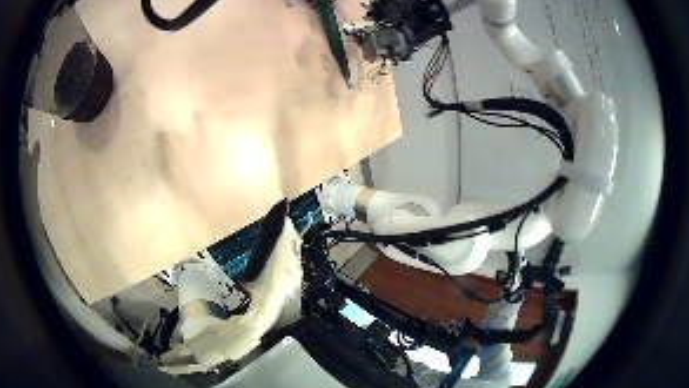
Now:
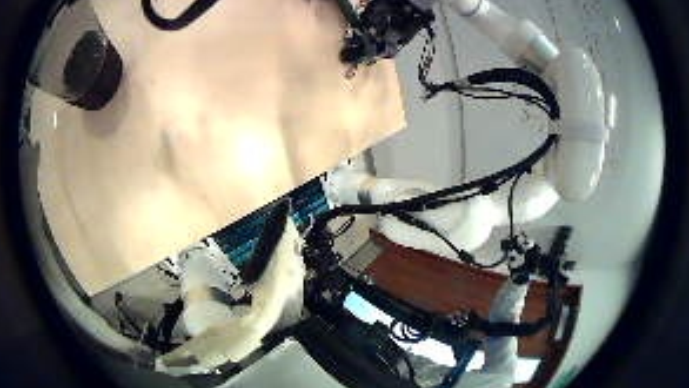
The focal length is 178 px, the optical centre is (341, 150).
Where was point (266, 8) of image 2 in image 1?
[264, 14]
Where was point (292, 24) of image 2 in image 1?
[290, 32]
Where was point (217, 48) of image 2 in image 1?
[212, 56]
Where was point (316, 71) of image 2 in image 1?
[312, 80]
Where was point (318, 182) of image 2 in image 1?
[313, 193]
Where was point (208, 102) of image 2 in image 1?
[202, 112]
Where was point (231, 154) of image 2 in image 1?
[226, 166]
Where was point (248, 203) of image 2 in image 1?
[242, 216]
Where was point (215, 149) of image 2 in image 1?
[209, 161]
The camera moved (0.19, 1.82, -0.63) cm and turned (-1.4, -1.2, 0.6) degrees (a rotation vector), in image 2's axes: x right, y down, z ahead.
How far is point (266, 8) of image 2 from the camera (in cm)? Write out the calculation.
In image 1: (264, 14)
Lens distortion: too large to triangulate
Depth by eye ~ 32.8 cm
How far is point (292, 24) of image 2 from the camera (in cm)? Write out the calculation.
In image 1: (290, 32)
Lens distortion: too large to triangulate
Depth by eye ~ 37.8 cm
